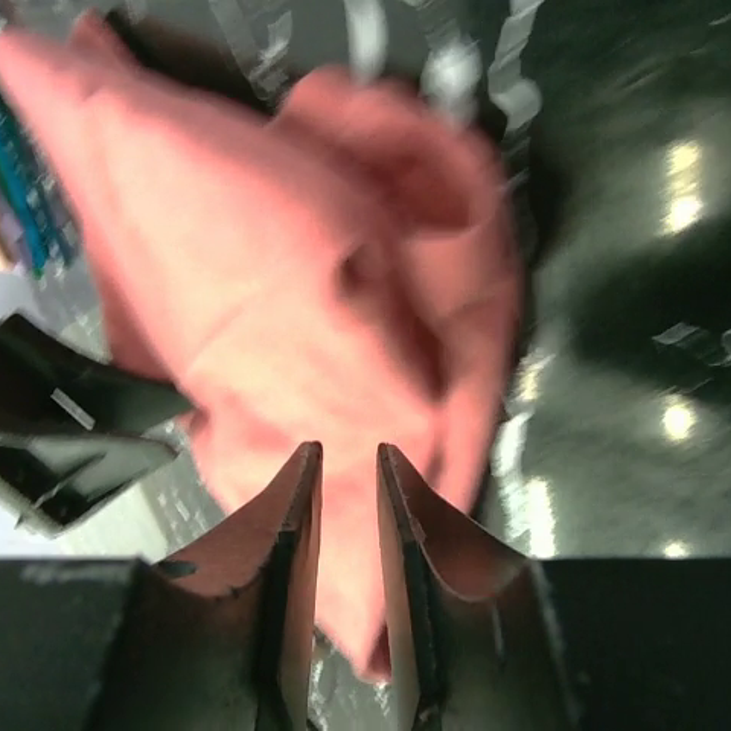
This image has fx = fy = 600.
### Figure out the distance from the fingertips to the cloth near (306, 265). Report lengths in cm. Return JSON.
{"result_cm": 4.6}

